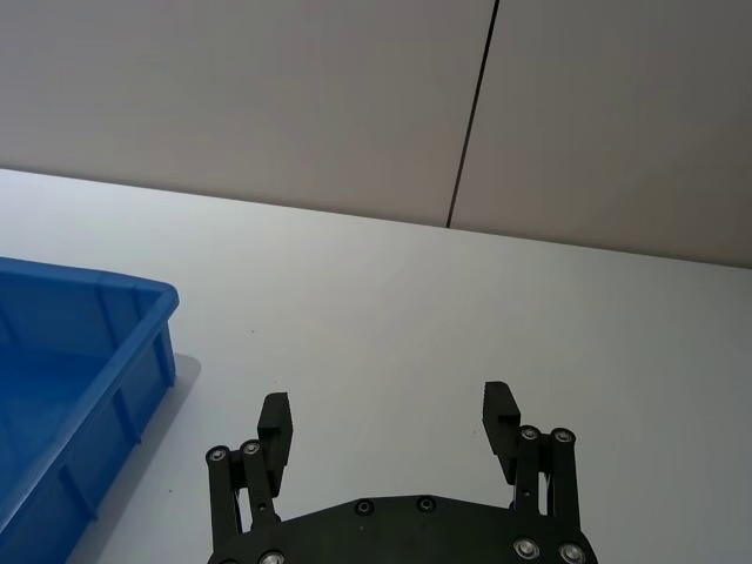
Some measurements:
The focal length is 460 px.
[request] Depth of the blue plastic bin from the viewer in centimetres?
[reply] 32.7 centimeters or so.
